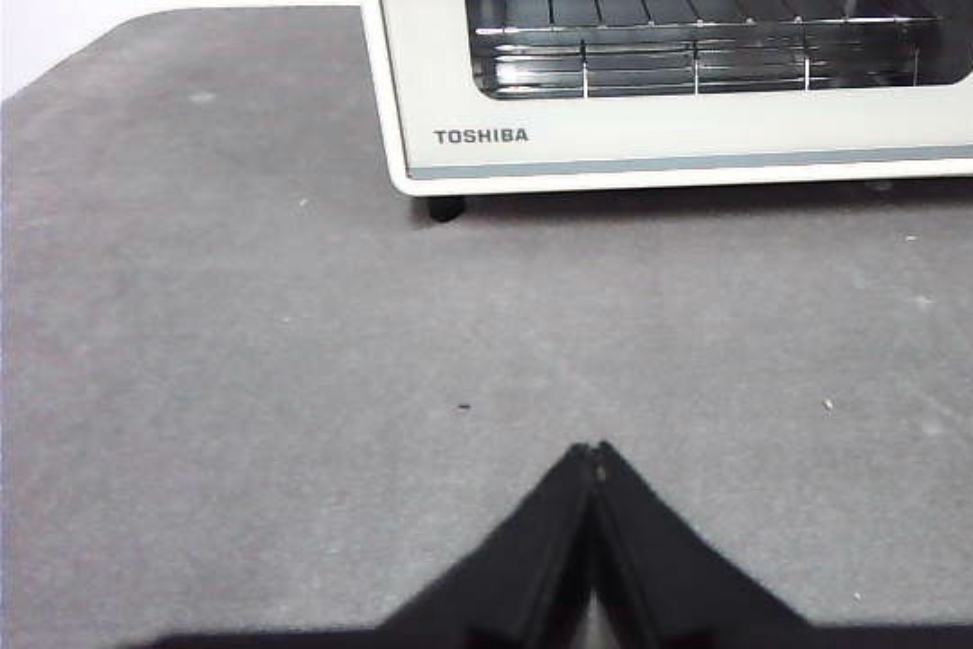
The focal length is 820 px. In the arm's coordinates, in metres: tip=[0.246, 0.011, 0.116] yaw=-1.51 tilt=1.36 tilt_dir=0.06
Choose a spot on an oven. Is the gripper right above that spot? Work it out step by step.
Oven: at (721, 137)
Spot straight below the gripper: below the picture
Error right in the picture: about 0.059 m
Error up in the picture: about 0.269 m
Picture right, in the arm's axes = (cos(yaw), sin(yaw)) = (cos(-1.51), sin(-1.51)) = (0.061, -0.998)
Picture up, in the arm's axes = (-sin(yaw), cos(yaw)) = (0.998, 0.061)
Move = error right * picture right + error up * picture up = 0.059 * (0.061, -0.998) + 0.269 * (0.998, 0.061) = (0.272, -0.042) m
Goal = tip + move = (0.246, 0.011) + (0.272, -0.042) = (0.518, -0.031) m
Distance to move = sqrt(0.272^2 + (-0.042)^2) = 0.275 m
Lined up (within 0.02 m)? 0.275 >= 0.02, so no
